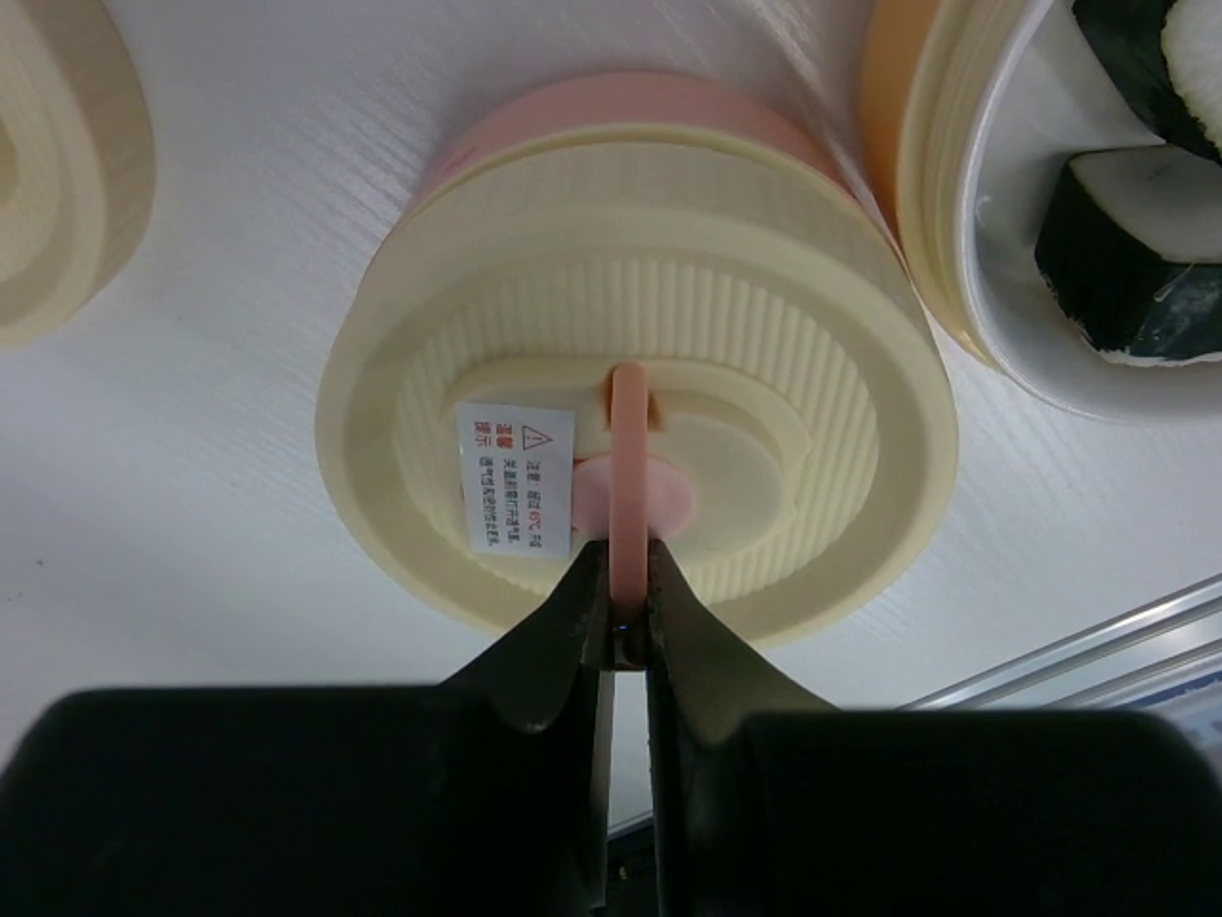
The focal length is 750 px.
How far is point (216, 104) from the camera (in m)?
0.151
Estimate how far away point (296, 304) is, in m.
0.184
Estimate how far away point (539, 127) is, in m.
0.123
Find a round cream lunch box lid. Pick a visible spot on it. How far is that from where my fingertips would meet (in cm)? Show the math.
Where the fingertips would meet: pixel (625, 556), depth ≈ 14.9 cm
Round cream lunch box lid: pixel (728, 272), depth ≈ 11.0 cm
Forward = object depth − fingertip depth = 11.0 − 14.9 = -3.9 cm
Right of the fingertips ≈ 1.5 cm
Down from the fingertips ≈ -4.7 cm
Total distance = √(forward² + right² + down²) = √((-3.9)² + 1.5² + (-4.7)²) = 6.3 cm
